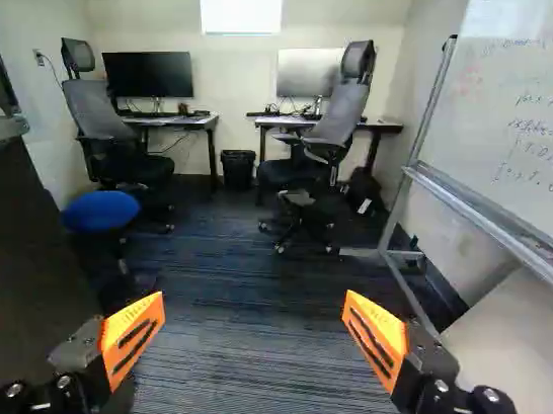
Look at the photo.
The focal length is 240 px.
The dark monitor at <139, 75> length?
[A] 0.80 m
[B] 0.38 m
[A]
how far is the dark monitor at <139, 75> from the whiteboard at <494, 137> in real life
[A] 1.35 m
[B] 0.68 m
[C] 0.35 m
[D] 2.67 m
[D]
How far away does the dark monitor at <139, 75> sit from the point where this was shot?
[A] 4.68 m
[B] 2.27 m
[B]
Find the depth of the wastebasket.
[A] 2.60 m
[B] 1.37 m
[A]
